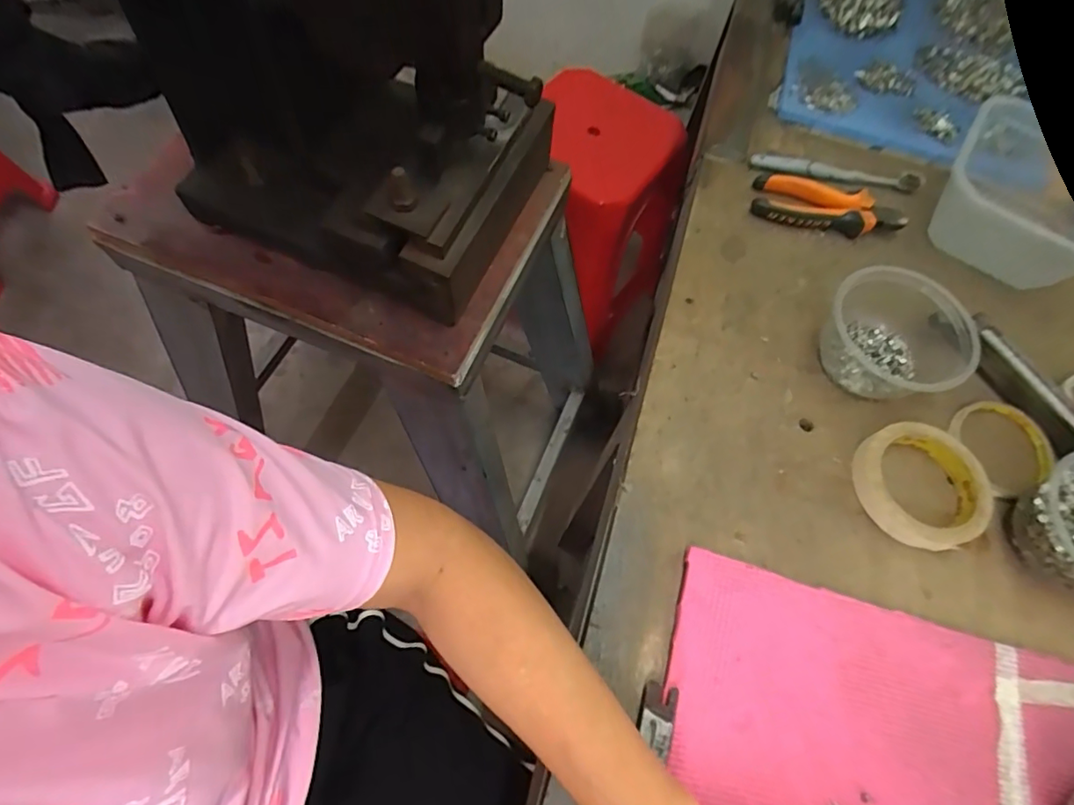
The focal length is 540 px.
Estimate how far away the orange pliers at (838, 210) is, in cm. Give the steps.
Edge pixels: (752, 188), (907, 219)
Real span across the line of sight ≈ 16.1 cm
Apparent span = √((907 - 752)² + (219 - 188)²) = 158 px
Distance from the camera = focal length × real span / apparent span = 540 × 16.1 / 158 = 55.0 cm
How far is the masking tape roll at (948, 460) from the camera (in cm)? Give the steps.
Edge pixels: (853, 486), (991, 486)
Real span across the line of sight ≈ 11.0 cm
Apparent span = 991 - 853 = 138 px
Distance from the camera = focal length × real span / apparent span = 540 × 11.0 / 138 = 43.0 cm
